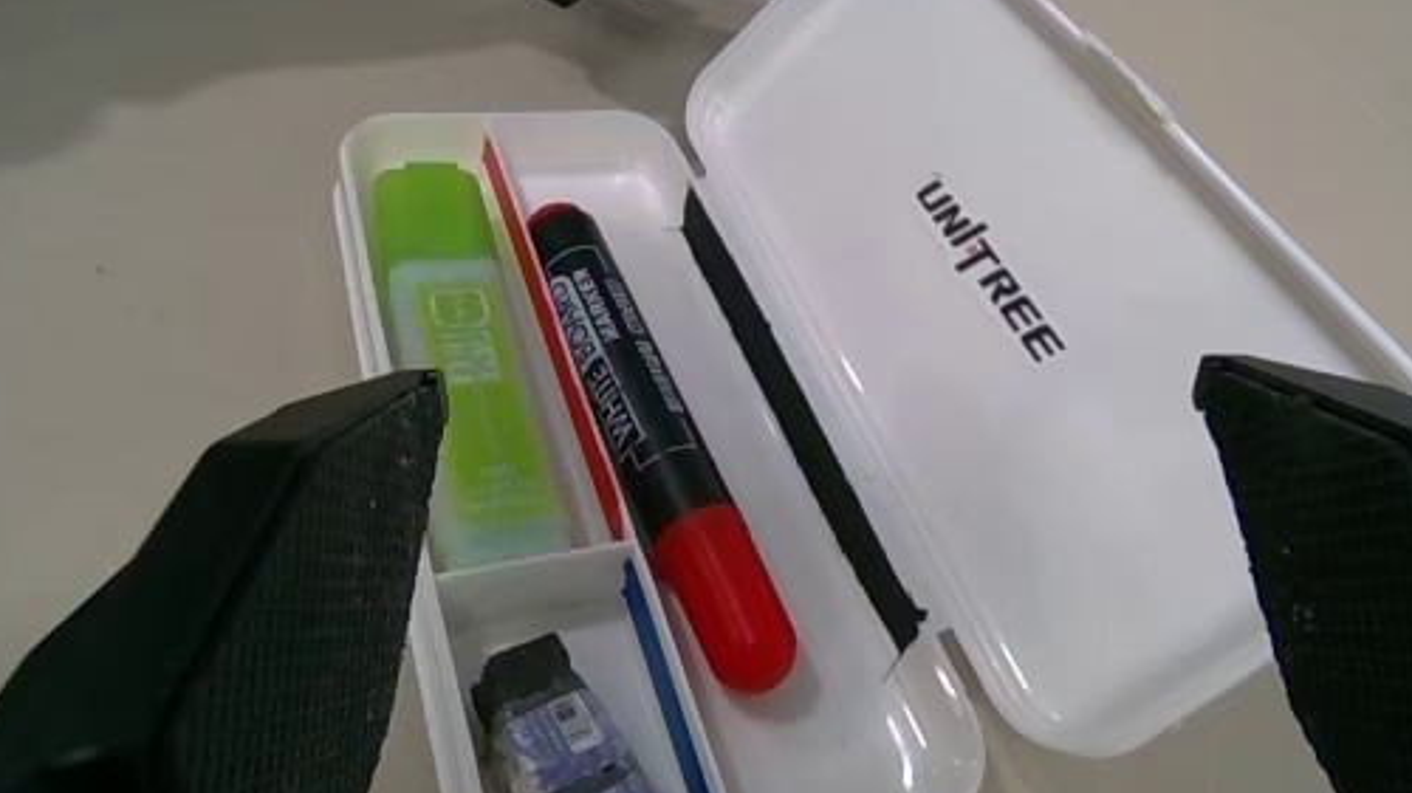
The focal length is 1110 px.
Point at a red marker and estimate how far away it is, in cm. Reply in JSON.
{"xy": [704, 554], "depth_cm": 20.2}
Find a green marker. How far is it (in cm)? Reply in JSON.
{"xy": [498, 509], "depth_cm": 21.2}
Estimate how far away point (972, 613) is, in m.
0.204
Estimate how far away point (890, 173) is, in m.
0.251
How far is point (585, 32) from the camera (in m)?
0.366
